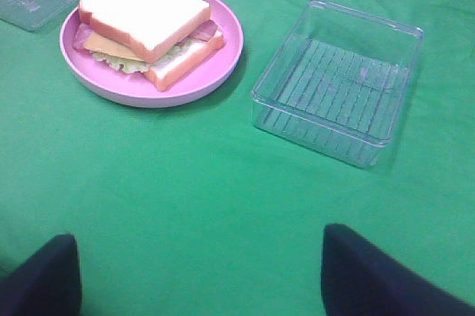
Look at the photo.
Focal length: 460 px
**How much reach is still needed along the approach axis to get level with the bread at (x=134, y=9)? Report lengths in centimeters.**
43.1 cm

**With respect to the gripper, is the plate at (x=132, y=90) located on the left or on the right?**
left

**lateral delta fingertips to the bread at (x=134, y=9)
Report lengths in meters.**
left: 0.058 m

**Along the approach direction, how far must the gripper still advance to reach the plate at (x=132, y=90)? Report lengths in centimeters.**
37.4 cm

